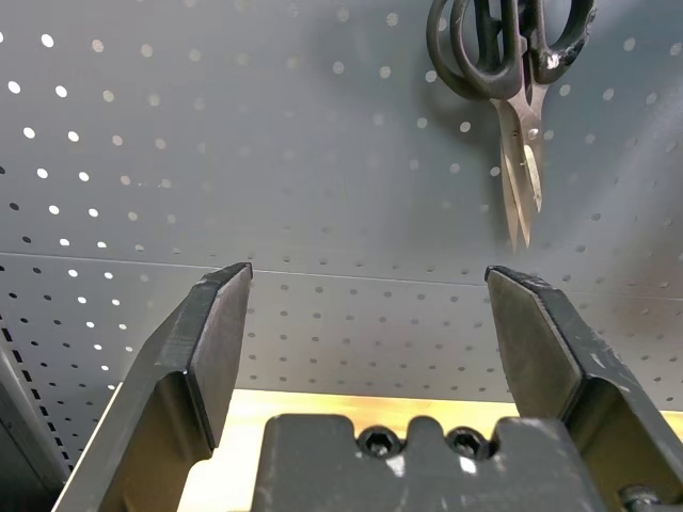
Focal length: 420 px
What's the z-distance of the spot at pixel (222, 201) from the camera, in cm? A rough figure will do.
26 cm.
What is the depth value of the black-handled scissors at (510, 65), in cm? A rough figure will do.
18 cm.
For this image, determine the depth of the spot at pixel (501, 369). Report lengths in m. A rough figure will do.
0.35 m.
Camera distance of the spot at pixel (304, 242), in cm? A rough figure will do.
27 cm.
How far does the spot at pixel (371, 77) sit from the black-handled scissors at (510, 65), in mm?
69 mm.
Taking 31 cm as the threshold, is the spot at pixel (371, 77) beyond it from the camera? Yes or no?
No.
